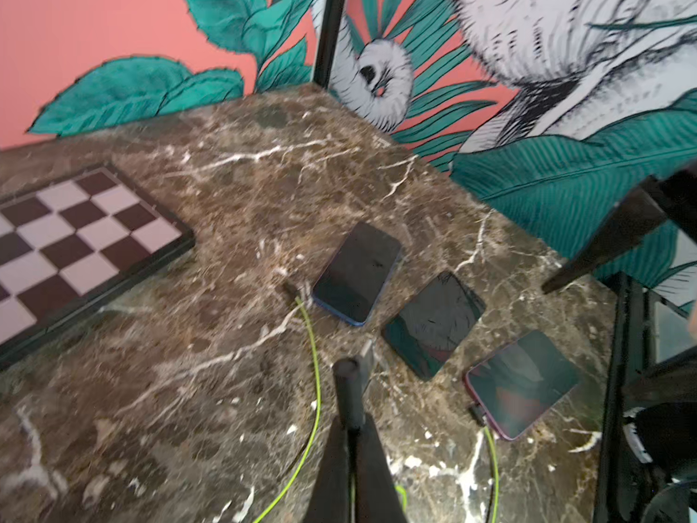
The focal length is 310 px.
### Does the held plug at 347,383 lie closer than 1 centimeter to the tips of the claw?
no

